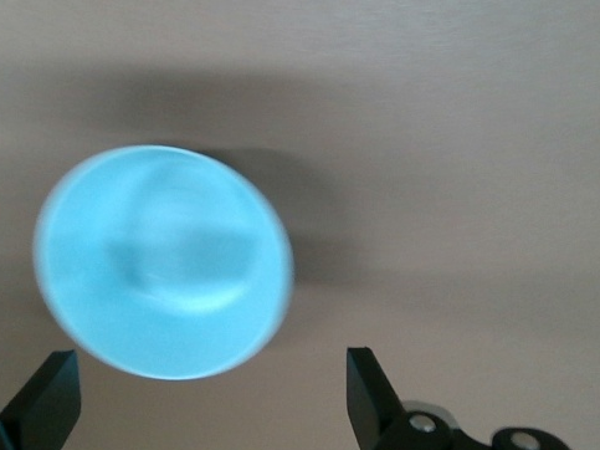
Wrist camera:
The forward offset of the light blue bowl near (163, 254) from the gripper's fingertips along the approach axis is 11.4cm.
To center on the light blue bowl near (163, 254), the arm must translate left.
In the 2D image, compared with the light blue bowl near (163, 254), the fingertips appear lower.
